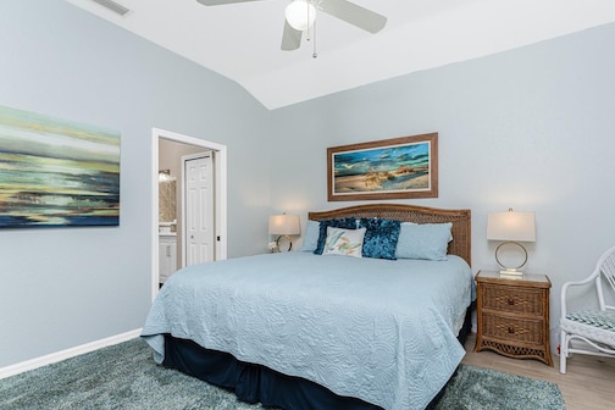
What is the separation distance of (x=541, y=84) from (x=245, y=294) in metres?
3.17

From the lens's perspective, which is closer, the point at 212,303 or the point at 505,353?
the point at 212,303

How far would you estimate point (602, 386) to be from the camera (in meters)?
2.01

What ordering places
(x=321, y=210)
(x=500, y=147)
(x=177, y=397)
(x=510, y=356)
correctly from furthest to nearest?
(x=321, y=210)
(x=500, y=147)
(x=510, y=356)
(x=177, y=397)

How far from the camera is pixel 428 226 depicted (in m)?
3.14

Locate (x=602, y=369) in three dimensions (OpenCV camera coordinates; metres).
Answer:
(2.25, 1.25, 2.25)

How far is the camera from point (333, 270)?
2.42 meters

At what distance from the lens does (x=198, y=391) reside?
216 cm

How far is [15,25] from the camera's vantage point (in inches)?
104

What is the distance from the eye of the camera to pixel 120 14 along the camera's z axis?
10.1 ft

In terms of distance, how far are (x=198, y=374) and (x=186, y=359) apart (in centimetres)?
15

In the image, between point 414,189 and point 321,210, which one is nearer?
point 414,189

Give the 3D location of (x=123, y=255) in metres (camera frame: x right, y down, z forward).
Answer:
(-1.76, 0.50, 3.24)

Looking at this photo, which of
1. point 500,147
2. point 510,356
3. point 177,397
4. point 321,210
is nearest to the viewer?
point 177,397

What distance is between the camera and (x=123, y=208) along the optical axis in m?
3.25

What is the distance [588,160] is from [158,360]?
3.93 metres

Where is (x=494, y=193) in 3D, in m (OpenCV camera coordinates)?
(1.87, -0.11, 3.07)

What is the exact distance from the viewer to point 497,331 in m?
2.58

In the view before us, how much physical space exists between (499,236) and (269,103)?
353 cm

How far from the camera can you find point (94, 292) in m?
3.02

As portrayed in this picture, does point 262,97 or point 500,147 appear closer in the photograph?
point 500,147

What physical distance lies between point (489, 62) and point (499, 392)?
296 cm

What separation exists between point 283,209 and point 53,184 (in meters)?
2.61
